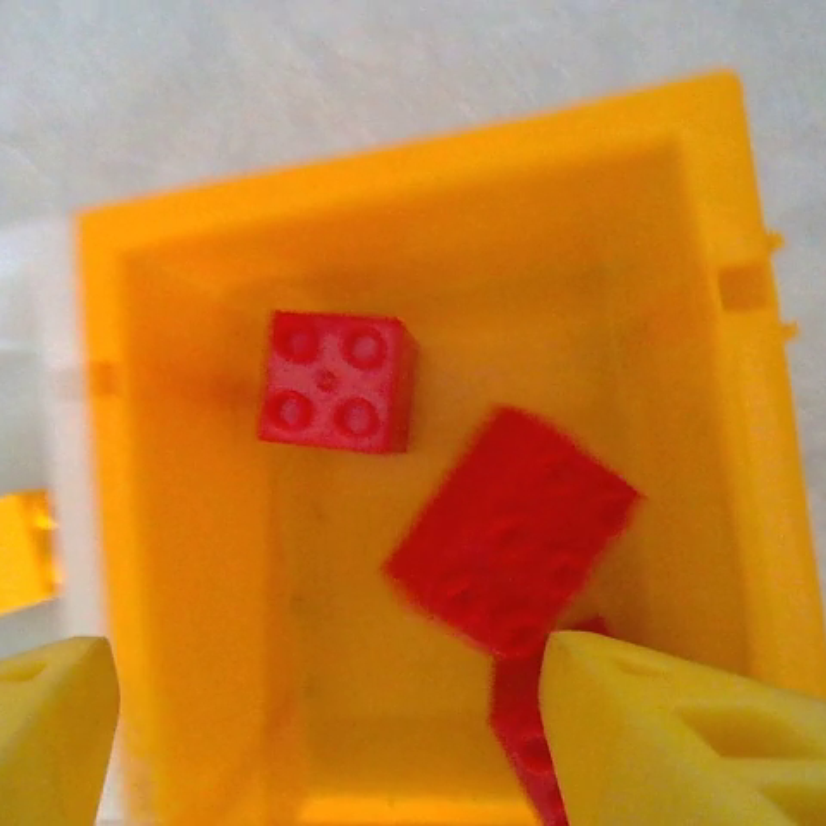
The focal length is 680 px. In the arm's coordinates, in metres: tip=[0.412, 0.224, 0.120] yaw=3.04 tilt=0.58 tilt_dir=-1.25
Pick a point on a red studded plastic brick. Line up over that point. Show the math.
Red studded plastic brick: at (513, 525)
Spot straight below the gripper: (398, 586)
Offset right in the image ≈ 0.026 m
Offset up in the image ≈ 0.015 m
Image right, in the arm's axes = (cos(yaw), sin(yaw)) = (cos(3.04), sin(3.04)) = (-0.995, 0.101)
Image up, in the arm's axes = (-sin(yaw), cos(yaw)) = (-0.101, -0.995)
Move = offset right × image right + offset up × image up = 0.026 × (-0.995, 0.101) + 0.015 × (-0.101, -0.995) = (-0.027, -0.012) m
New position = tip + move = (0.412, 0.224) + (-0.027, -0.012) = (0.385, 0.212) m
Length of the move = √((-0.027)² + (-0.012)²) = 0.030 m
Lined up already (within 0.02 m)? 0.030 ≥ 0.02, so no
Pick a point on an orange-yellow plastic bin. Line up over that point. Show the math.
Orange-yellow plastic bin: at (172, 568)
Spot straight below the gripper: (398, 586)
Offset right in the image ≈ -0.045 m
Offset up in the image ≈ 0.006 m
Image right, in the arm's axes = (cos(yaw), sin(yaw)) = (cos(3.04), sin(3.04)) = (-0.995, 0.101)
Image up, in the arm's axes = (-sin(yaw), cos(yaw)) = (-0.101, -0.995)
Move = offset right × image right + offset up × image up = -0.045 × (-0.995, 0.101) + 0.006 × (-0.101, -0.995) = (0.044, -0.011) m
New position = tip + move = (0.412, 0.224) + (0.044, -0.011) = (0.456, 0.213) m
Length of the move = √(0.044² + (-0.011)²) = 0.045 m
Lined up already (within 0.02 m)? 0.045 ≥ 0.02, so no
